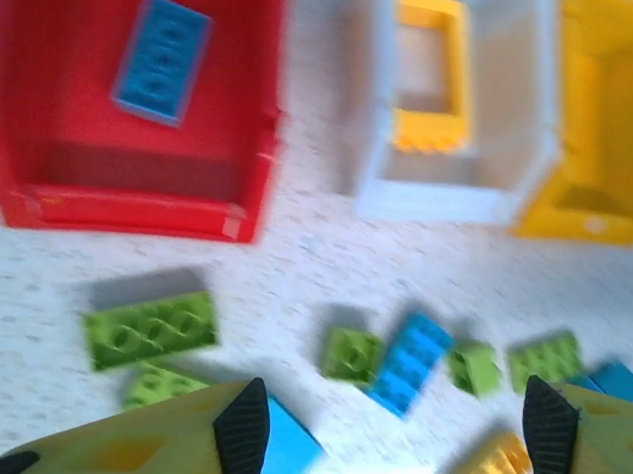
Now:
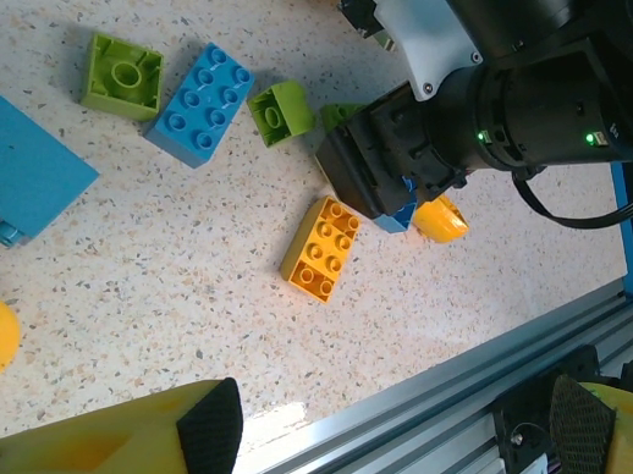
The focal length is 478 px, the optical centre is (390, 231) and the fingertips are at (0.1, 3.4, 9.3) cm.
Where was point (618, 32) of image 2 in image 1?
out of view
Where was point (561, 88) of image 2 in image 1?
out of view
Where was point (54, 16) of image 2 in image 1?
[309, 299]
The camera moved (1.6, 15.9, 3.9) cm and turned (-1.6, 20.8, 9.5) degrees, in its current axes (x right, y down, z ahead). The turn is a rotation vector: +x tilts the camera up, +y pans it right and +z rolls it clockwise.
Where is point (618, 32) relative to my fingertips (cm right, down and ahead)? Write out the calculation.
Same point in image 1: out of view, so can't triangulate
Estimated depth ≈ 15.8 cm
Right of the camera = (x − centre x) × depth ÷ focal length = (618 − 390) × 15.8 ÷ 478 = 7.5 cm
Down from the camera = (y − centre y) × depth ÷ focal length = (32 − 231) × 15.8 ÷ 478 = -6.6 cm
Offset = (right, down, depth) − fingertips = (7.5, -6.6, 15.8) − (0.1, 3.4, 9.3) = (7.4, -10.0, 6.5) cm
Between the fingers? no
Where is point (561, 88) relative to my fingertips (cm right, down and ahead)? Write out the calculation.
Same point in image 1: out of view, so can't triangulate
Estimated depth ≈ 19.1 cm
Right of the camera = (x − centre x) × depth ÷ focal length = (561 − 390) × 19.1 ÷ 478 = 6.8 cm
Down from the camera = (y − centre y) × depth ÷ focal length = (88 − 231) × 19.1 ÷ 478 = -5.7 cm
Offset = (right, down, depth) − fingertips = (6.8, -5.7, 19.1) − (0.1, 3.4, 9.3) = (6.7, -9.1, 9.8) cm
Between the fingers? no
